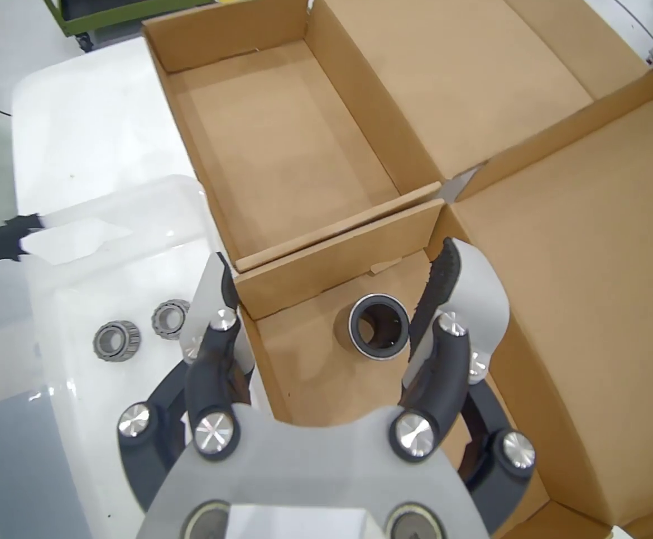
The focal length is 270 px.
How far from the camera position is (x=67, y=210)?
184 mm

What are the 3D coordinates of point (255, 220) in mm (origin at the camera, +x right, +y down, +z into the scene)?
(-79, -53, 291)

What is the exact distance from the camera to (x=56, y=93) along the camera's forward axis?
311mm

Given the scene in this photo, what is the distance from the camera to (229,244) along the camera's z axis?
24.1 cm

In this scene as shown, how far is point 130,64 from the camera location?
0.328 meters

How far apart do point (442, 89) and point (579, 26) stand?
181 mm

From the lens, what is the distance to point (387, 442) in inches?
2.34

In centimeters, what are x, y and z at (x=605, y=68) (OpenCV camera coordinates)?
(30.4, -21.6, 24.2)

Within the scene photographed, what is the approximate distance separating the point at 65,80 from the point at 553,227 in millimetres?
592

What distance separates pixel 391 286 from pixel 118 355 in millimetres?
268

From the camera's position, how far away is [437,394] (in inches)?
2.69

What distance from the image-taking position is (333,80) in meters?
0.336

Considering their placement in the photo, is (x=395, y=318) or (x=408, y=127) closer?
(x=395, y=318)

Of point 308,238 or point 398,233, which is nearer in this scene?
point 308,238

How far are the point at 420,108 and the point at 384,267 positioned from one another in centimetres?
17.0

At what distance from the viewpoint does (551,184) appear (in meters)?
0.206

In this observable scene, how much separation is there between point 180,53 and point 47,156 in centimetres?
20.4

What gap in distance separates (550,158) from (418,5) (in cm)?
24.8

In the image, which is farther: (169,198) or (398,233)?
(398,233)

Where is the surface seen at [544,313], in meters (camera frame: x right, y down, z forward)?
(0.177, 0.036, 0.211)

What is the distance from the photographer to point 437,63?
0.268 meters
